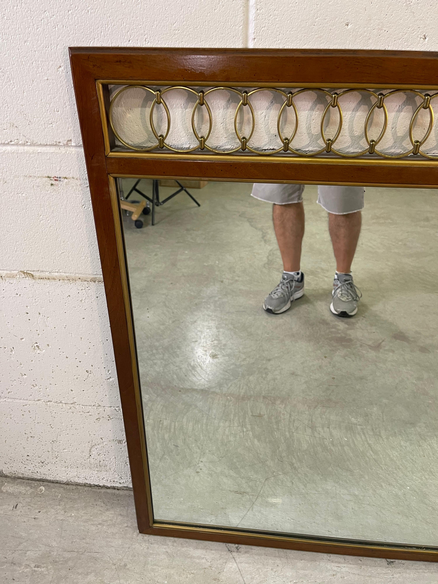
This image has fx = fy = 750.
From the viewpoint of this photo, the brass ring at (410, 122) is 4 feet away.
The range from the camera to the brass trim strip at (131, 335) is 5 feet.
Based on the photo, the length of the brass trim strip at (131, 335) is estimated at 2 feet.
